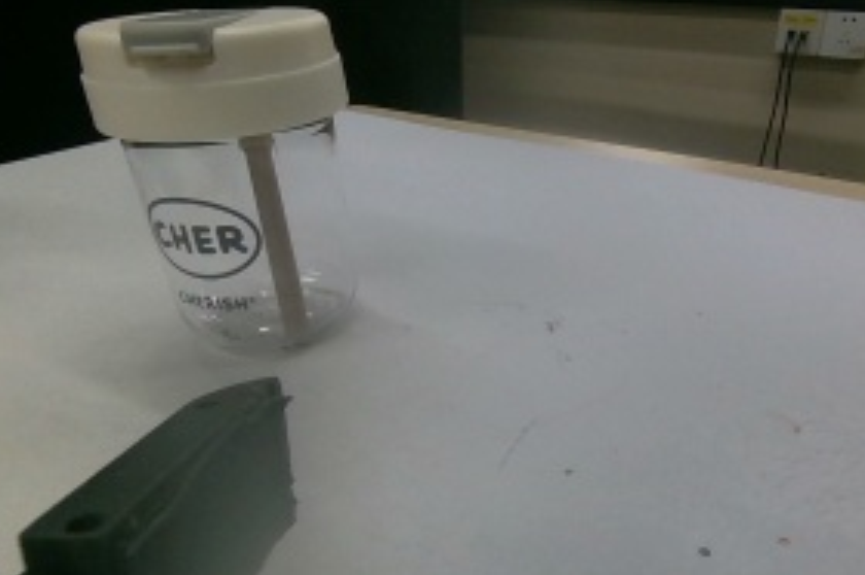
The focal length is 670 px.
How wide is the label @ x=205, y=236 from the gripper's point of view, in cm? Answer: About 3.8 centimetres.
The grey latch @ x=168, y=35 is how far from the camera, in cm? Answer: About 19.2 centimetres.
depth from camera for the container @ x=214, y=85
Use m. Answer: About 0.200 metres.
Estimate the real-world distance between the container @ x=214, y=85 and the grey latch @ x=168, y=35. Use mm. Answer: About 17 millimetres.
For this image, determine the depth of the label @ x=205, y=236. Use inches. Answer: About 8.9 inches.
